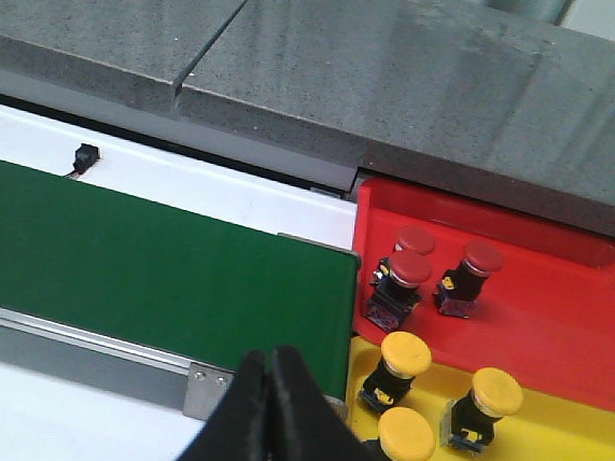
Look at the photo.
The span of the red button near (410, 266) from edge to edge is 3.7 cm.
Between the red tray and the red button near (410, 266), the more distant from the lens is the red tray.
